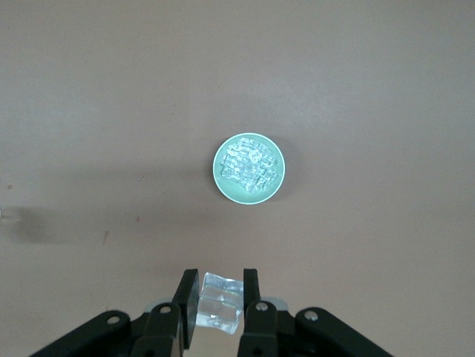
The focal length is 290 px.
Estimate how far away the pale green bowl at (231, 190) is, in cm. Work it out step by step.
Actual size ≈ 13.6 cm
Edges: (249, 132), (249, 204)
Size in the image = 204 − 132 = 72 px
Depth = focal length × actual size ÷ size in the image = 290 × 13.6 ÷ 72 = 54.8 cm
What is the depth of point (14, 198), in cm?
61.3
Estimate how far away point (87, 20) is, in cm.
54.9
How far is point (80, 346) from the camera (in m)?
0.094
